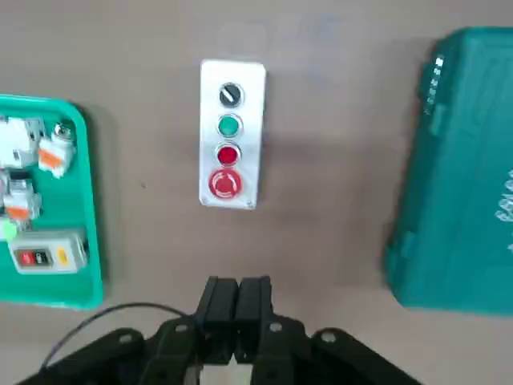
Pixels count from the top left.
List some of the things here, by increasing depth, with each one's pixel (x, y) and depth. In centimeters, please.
1. white electrical switch: [232, 95], 33.5 cm
2. teal plastic case: [450, 247], 38.3 cm
3. white electrical switch: [62, 251], 45.4 cm
4. green plastic tray: [67, 201], 48.0 cm

